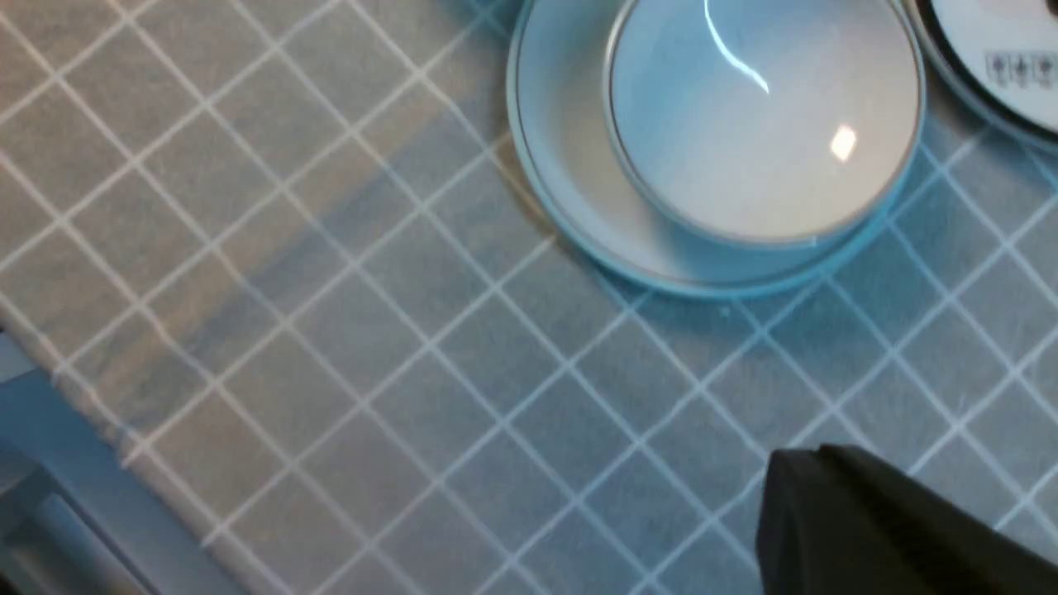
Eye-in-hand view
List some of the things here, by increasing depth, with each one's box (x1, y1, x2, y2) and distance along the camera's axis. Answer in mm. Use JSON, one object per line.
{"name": "white bowl", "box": [603, 0, 926, 247], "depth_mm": 329}
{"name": "white plate with black rim", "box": [508, 0, 925, 298], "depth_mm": 330}

